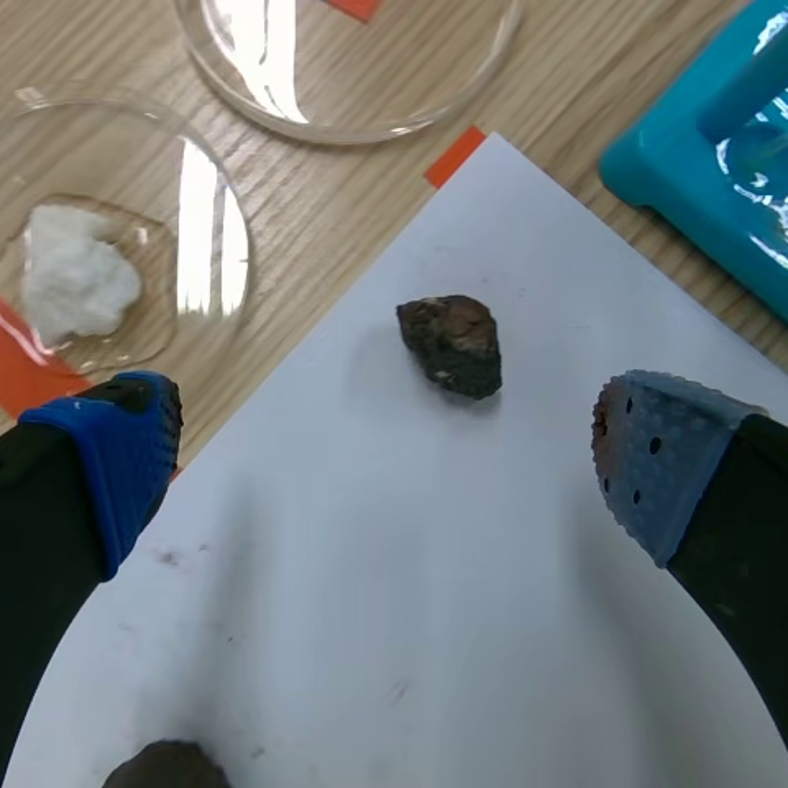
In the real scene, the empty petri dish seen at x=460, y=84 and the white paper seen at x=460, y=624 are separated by 5.4 in, point to point.
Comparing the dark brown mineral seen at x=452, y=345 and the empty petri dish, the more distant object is the empty petri dish.
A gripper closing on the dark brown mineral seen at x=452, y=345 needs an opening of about 0.8 in.
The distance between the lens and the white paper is 6.0 in.
